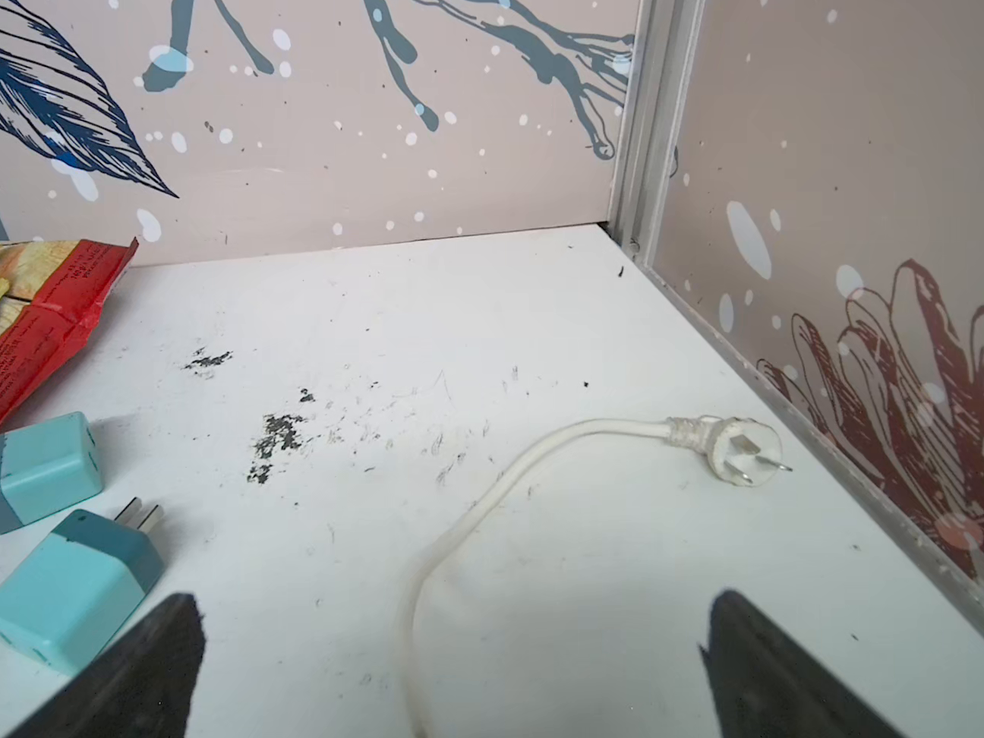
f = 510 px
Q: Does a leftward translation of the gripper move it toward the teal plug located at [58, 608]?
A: yes
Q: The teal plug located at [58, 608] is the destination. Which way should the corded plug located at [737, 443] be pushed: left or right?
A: left
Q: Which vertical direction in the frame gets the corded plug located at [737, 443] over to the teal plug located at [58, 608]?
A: down
